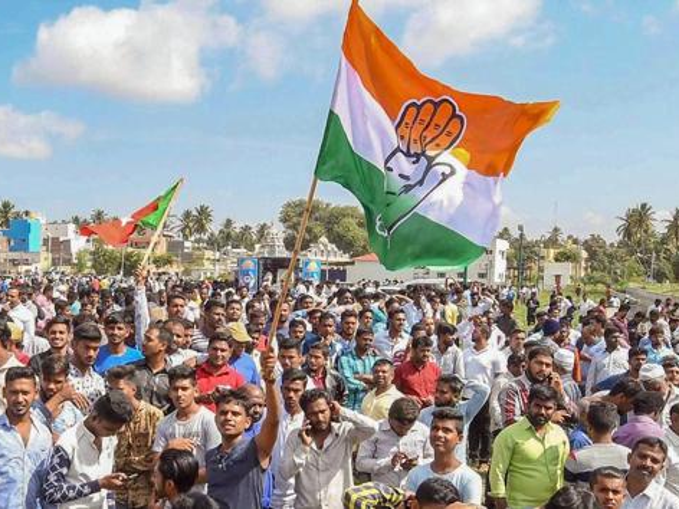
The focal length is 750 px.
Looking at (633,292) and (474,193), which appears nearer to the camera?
(474,193)

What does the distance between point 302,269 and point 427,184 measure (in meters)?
37.3

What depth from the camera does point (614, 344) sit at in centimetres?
880

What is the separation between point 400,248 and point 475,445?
4.49 m

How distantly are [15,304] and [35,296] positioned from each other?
2.52 m

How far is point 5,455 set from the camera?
400 centimetres

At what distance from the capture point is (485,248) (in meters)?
5.05

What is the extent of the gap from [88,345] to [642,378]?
4.69m

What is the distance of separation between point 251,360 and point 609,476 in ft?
11.6

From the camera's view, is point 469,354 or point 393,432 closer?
point 393,432

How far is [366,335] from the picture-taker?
7.24 metres

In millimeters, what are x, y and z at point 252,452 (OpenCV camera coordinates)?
(-479, 1087, 4078)

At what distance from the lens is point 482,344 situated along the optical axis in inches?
323

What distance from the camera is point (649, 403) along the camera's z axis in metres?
5.30

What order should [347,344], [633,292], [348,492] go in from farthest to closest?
[633,292] → [347,344] → [348,492]

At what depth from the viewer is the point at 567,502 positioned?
3.55m

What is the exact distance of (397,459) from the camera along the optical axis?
475cm

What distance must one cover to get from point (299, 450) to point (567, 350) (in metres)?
4.99

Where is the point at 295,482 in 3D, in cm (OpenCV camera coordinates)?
(-27, 140, 458)

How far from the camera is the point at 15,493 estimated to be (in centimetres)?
399

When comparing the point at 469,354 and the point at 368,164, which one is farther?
the point at 469,354

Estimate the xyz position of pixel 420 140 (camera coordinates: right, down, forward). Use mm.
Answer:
(565, -798, 5237)

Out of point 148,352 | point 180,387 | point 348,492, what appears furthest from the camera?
point 148,352
